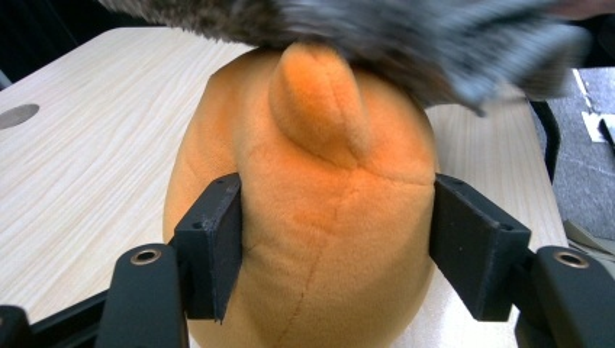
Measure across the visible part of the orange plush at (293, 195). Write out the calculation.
Physical size: about 8.5 cm
Opposite edges: (167, 195), (432, 195)
Size in pixels = 432 - 167 = 265 px
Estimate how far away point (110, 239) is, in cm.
21.3
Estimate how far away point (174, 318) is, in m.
0.049
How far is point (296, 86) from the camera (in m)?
0.074
